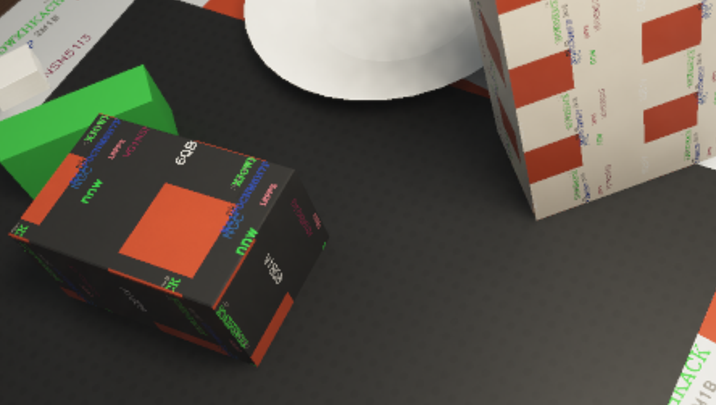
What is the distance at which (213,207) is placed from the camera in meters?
0.481

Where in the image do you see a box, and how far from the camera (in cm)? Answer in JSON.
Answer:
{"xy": [176, 234], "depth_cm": 47.7}

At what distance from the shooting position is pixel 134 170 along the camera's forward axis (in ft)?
1.656

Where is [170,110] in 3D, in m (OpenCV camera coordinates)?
(-0.110, -0.055, 0.605)

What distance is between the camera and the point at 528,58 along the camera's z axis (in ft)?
1.342

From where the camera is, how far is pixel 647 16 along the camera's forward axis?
40.6 cm

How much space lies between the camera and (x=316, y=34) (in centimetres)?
61.0

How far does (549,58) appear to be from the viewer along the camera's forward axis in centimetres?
41.2

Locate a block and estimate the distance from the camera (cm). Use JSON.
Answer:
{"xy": [15, 78], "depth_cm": 63.3}

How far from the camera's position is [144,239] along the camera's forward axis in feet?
1.575

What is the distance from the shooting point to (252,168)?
0.488m
